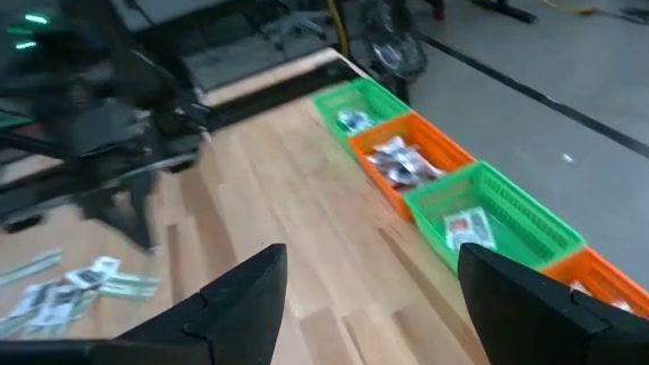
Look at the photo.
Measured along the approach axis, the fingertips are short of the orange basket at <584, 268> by 20.0 centimeters.
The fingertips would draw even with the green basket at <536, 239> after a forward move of 25.9 centimeters.
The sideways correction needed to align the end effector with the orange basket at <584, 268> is 21.3 centimeters right.
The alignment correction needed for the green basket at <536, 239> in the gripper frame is 19.7 centimeters right and 13.1 centimeters down.
